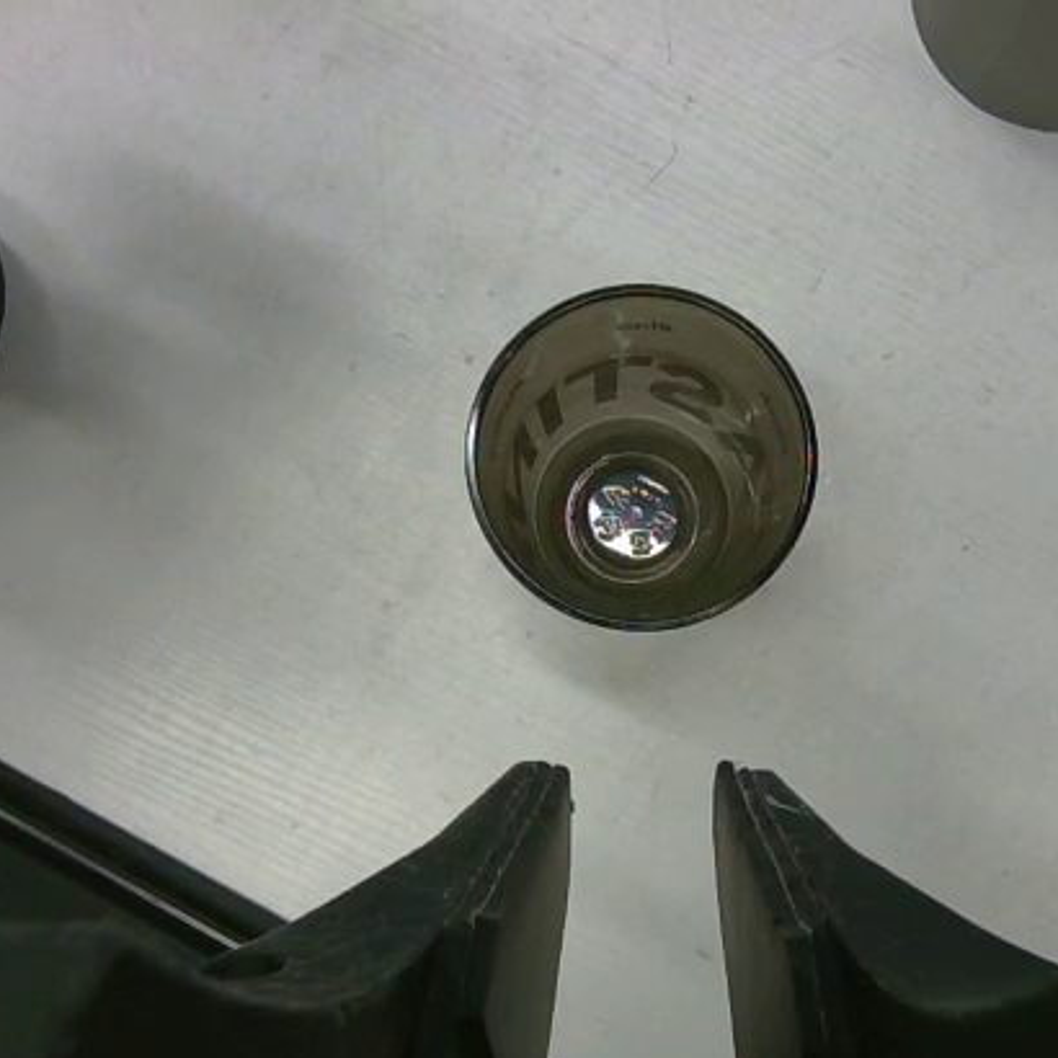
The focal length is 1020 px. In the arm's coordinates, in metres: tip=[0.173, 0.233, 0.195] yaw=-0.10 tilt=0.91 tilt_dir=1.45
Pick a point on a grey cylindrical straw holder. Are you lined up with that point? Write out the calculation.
Grey cylindrical straw holder: pixel (1038, 63)
Spot straight below the gripper: (612, 697)
Error right in the image: about 0.138 m
Error up in the image: about 0.210 m
Image right, in the arm's axes = (cos(yaw), sin(yaw)) = (cos(-0.10), sin(-0.10)) = (0.995, -0.100)
Image up, in the arm's axes = (-sin(yaw), cos(yaw)) = (0.100, 0.995)
Move = error right * image right + error up * image up = 0.138 * (0.995, -0.100) + 0.210 * (0.100, 0.995) = (0.158, 0.195) m
Goal = tip + move = (0.173, 0.233) + (0.158, 0.195) = (0.331, 0.428) m
Length of the move = sqrt(0.158^2 + 0.195^2) = 0.251 m
Lined up (within 0.02 m)? 0.251 >= 0.02, so no
